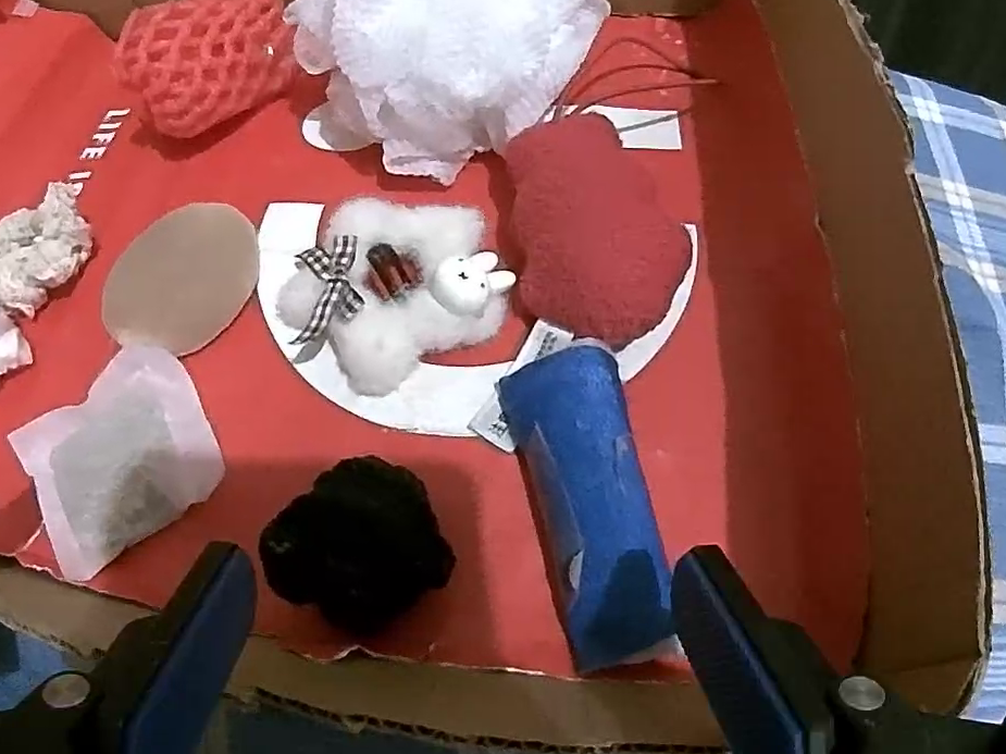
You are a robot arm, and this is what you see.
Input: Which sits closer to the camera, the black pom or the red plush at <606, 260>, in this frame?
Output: The black pom
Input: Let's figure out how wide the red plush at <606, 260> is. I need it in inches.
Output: 1.7 inches
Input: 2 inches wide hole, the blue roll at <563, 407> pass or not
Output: Yes
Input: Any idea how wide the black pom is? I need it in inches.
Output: 1.5 inches
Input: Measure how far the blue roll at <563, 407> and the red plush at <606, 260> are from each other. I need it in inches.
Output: 1.5 inches
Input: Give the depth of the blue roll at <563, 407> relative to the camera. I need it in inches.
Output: 6.1 inches
